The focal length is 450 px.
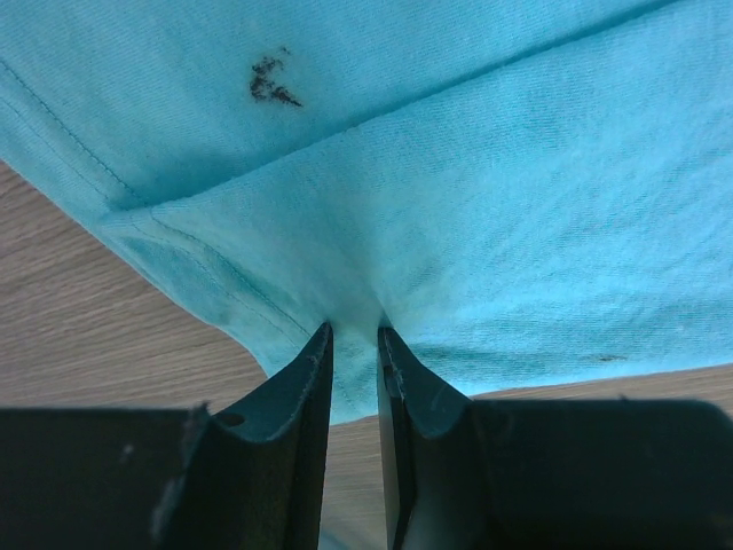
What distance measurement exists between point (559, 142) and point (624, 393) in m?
0.12

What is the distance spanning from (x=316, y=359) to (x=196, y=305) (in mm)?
46

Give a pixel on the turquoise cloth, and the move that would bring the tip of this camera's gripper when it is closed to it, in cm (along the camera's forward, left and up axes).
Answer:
[481, 195], offset (-4.3, -3.0, 3.8)

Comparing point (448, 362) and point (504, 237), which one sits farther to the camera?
point (448, 362)

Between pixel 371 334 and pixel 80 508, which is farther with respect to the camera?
pixel 371 334

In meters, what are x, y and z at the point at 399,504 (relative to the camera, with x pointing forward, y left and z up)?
(0.066, -0.005, -0.033)

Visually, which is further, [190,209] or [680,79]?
[190,209]

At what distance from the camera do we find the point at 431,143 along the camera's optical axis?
0.10 meters

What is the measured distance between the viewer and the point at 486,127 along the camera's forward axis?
0.307 ft

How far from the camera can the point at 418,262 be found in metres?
0.12

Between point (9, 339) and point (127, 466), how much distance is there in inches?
7.59

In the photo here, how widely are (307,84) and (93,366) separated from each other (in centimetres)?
15.8

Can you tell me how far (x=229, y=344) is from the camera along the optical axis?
6.56 inches

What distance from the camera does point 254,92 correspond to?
9.4cm

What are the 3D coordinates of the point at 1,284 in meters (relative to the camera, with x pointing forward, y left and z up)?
(0.153, 0.126, -0.002)

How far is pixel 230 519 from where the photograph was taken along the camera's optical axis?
41 mm

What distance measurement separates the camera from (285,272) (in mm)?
126

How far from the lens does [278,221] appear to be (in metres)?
0.11
